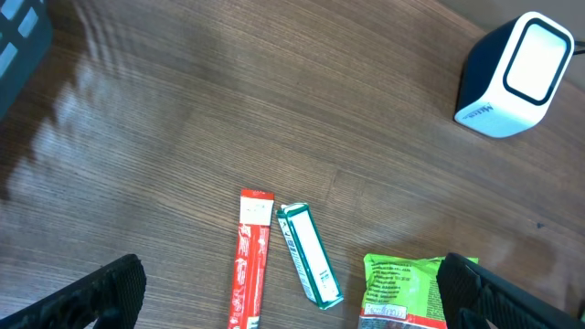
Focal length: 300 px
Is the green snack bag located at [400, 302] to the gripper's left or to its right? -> right
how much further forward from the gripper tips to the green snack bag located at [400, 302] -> approximately 0.141 meters
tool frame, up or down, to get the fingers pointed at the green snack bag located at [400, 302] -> down
